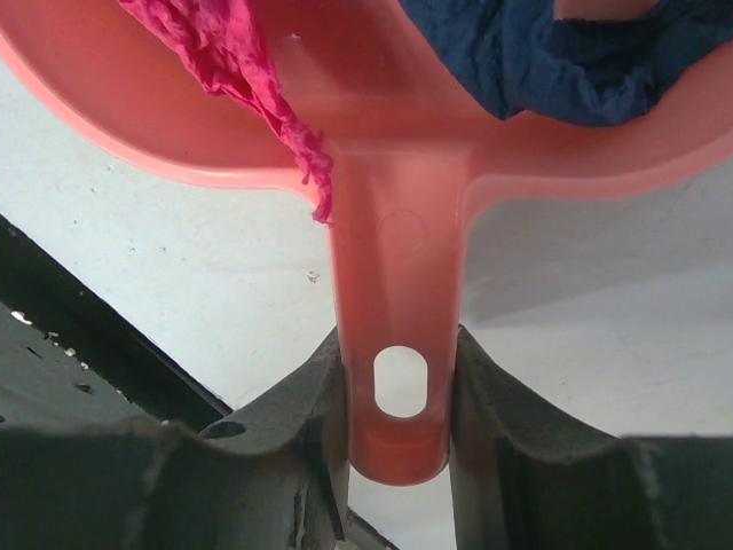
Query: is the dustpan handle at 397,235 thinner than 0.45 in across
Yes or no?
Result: no
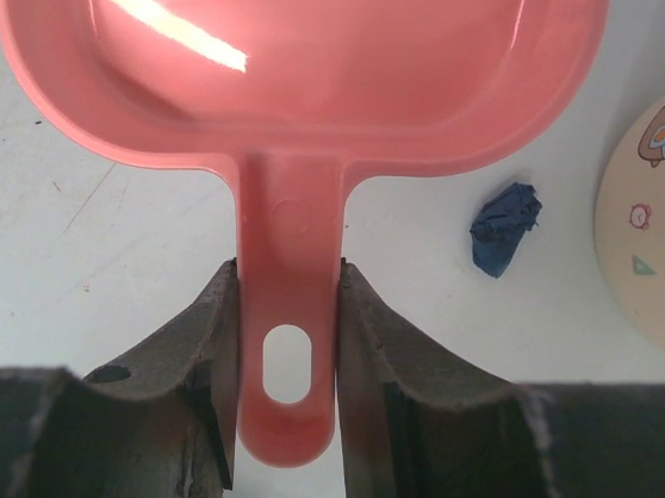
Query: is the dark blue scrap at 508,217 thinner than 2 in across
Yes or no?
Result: yes
